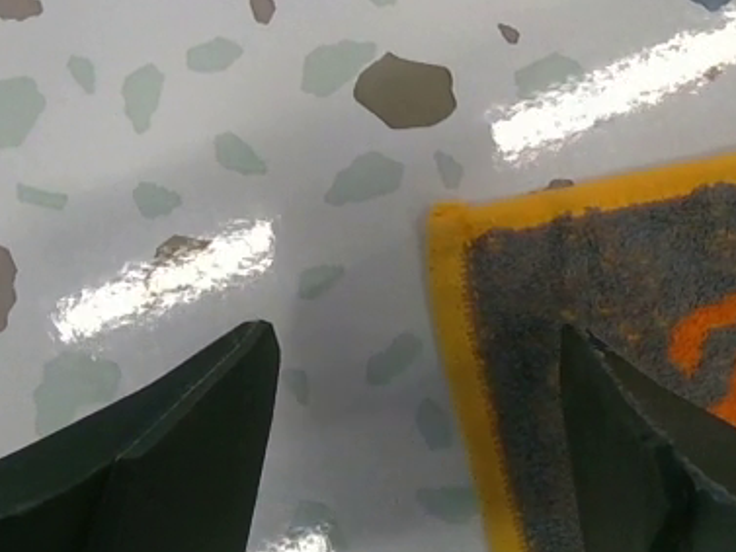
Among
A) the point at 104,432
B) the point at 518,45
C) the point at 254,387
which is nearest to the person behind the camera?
the point at 104,432

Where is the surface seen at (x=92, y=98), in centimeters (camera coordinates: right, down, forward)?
(-5.8, -3.8, 16.5)

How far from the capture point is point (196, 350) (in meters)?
0.170

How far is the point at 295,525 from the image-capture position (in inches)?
6.83

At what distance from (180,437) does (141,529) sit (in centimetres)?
1.3

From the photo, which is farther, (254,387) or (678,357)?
(678,357)

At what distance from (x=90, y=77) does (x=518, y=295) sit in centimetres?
10.2

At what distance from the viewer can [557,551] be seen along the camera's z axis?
16.9cm

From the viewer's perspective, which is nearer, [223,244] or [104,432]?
[104,432]

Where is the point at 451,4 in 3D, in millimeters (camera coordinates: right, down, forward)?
(18, -57, 156)

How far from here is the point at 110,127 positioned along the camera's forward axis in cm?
16.6

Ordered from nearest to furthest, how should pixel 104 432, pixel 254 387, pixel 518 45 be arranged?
pixel 104 432 → pixel 254 387 → pixel 518 45

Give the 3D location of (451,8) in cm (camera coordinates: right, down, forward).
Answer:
(1.8, -5.7, 15.6)

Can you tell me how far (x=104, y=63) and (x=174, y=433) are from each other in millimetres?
98

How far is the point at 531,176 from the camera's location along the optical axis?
0.159 meters

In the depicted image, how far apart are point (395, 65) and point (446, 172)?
0.025 metres

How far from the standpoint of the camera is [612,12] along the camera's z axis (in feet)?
0.503

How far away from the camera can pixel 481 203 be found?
161 millimetres

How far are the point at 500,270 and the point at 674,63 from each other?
0.191 feet

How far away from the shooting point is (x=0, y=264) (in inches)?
6.75

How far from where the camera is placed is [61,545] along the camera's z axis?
0.071m

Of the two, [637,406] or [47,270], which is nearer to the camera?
[637,406]

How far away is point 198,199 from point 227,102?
2.2 cm
